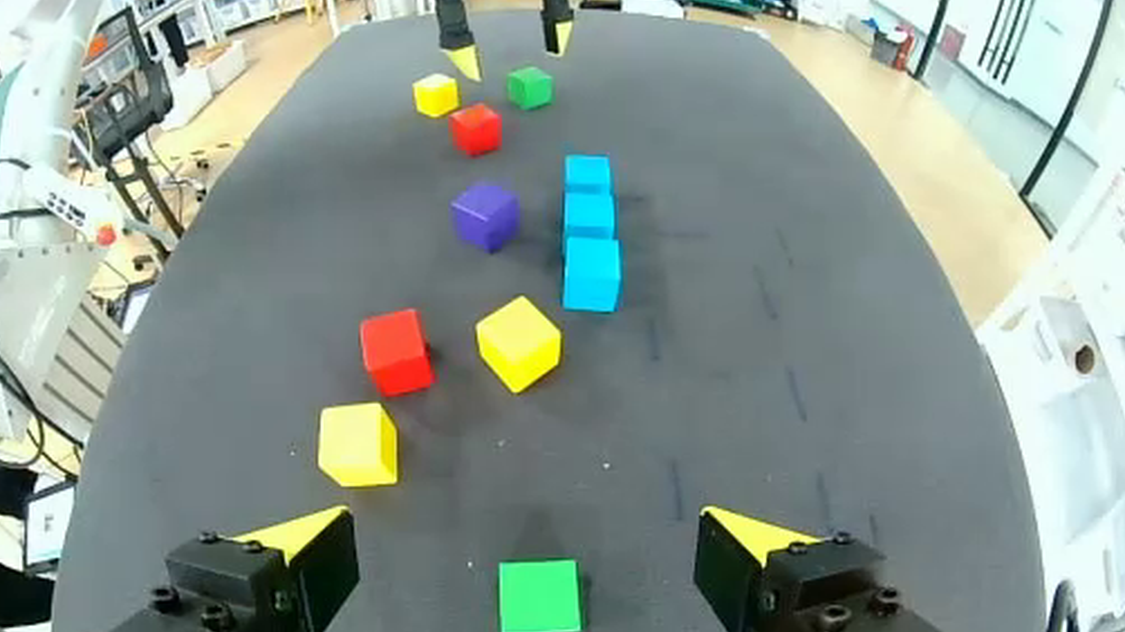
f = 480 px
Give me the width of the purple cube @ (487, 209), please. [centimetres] approx. 4.3 cm
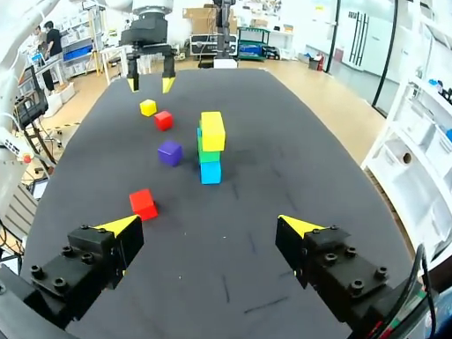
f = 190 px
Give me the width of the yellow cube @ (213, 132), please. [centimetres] approx. 3.0 cm
